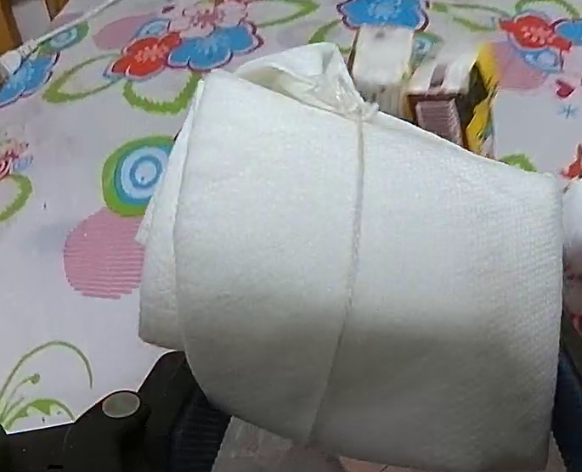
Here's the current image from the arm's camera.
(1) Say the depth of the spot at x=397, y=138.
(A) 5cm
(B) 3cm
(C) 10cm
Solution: C
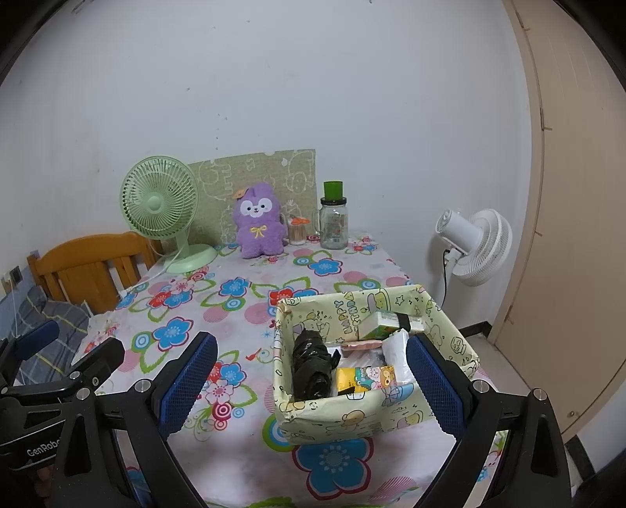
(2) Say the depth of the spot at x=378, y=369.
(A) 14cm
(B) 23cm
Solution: B
